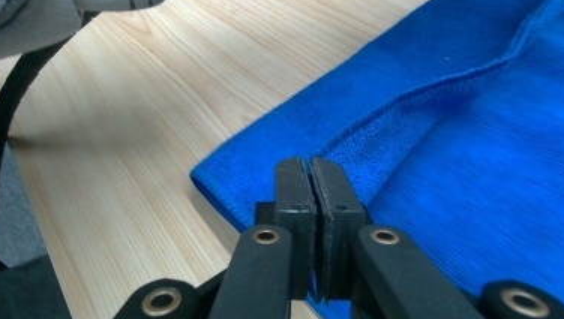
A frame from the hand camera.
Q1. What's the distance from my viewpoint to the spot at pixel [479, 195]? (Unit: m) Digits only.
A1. 0.165

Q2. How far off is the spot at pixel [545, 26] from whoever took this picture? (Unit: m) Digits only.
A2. 0.224

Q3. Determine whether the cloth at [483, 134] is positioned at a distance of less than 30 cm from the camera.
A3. Yes.

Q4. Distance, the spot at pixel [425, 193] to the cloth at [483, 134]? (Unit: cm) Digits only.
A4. 5.5

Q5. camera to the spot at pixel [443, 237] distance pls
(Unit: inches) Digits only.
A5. 6.0

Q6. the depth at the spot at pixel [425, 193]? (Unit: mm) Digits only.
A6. 167

